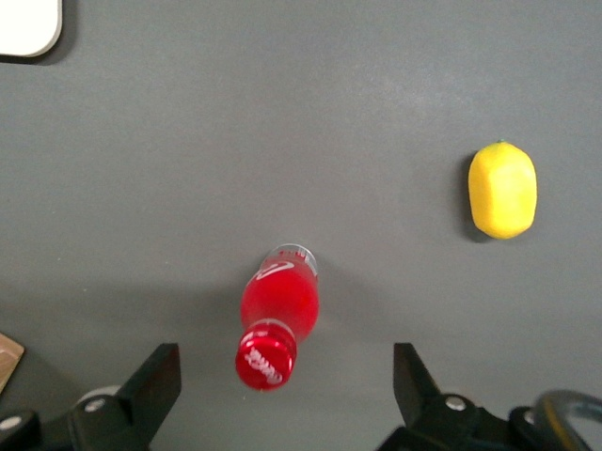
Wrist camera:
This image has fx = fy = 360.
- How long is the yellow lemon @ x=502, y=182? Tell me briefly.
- 82 mm or so.
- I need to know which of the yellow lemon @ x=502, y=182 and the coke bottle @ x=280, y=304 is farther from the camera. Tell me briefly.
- Probably the yellow lemon.
